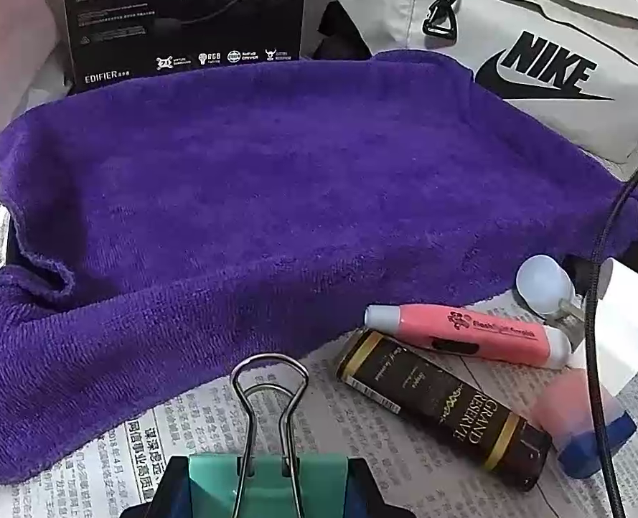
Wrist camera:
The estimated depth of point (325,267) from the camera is 13.7cm.
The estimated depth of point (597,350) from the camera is 14.7cm.
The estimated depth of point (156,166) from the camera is 23.2cm.
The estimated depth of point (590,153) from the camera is 39.4cm.
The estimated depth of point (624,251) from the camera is 22.8cm.
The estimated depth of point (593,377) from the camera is 13.3cm.
